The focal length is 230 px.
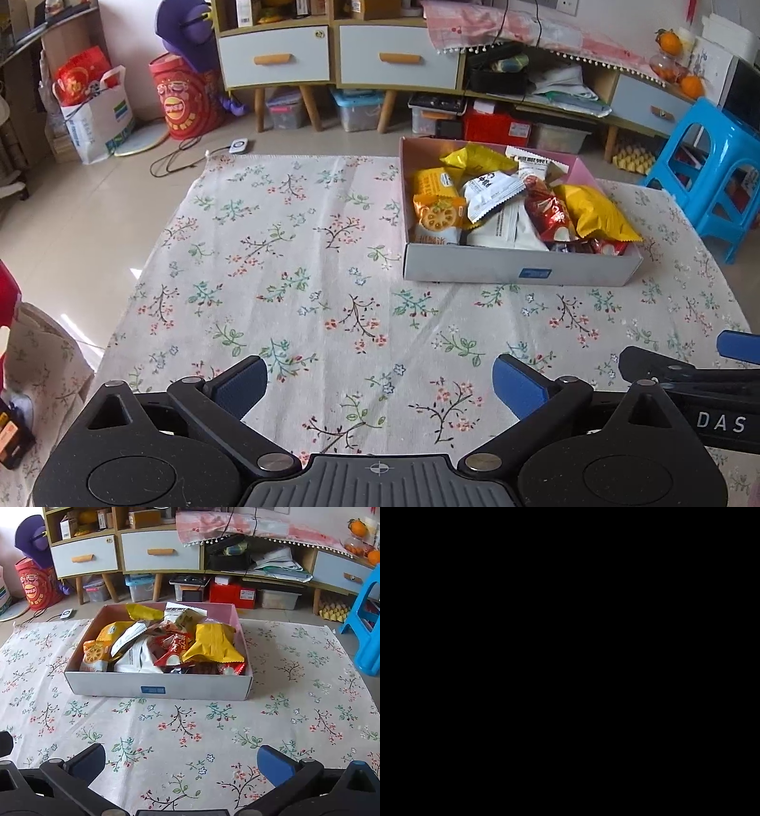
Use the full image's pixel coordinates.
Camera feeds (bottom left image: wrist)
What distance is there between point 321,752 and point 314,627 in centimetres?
31.2

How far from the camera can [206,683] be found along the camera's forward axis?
11.50 inches

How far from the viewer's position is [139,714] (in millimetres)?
293

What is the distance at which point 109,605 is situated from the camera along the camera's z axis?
434 millimetres

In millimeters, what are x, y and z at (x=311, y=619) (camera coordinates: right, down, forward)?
(655, -242, 1133)

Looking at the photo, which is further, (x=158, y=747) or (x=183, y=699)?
(x=183, y=699)

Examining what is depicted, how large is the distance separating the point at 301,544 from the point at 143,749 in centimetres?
109.0

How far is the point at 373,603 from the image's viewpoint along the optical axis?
1.022 metres

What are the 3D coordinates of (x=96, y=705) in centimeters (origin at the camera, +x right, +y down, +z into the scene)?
(-13.2, 6.0, 30.9)

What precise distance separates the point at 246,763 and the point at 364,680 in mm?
906

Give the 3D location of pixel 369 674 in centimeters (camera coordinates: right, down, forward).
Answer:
(82.2, 3.1, 84.0)

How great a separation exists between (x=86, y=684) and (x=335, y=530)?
147.0cm

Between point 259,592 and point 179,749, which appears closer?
point 179,749

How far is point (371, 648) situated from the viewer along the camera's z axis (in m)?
0.794

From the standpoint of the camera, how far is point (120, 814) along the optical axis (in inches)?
2.03

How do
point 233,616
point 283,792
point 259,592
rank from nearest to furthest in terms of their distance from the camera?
point 283,792
point 233,616
point 259,592

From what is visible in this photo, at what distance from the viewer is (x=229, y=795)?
0.700 ft

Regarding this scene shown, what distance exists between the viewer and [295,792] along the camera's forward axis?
2.42 inches

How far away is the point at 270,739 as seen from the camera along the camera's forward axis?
266mm

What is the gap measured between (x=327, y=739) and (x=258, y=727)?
4.03 inches

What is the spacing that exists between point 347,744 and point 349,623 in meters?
0.987

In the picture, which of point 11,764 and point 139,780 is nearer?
point 11,764

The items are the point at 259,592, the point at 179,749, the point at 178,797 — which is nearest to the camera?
the point at 178,797
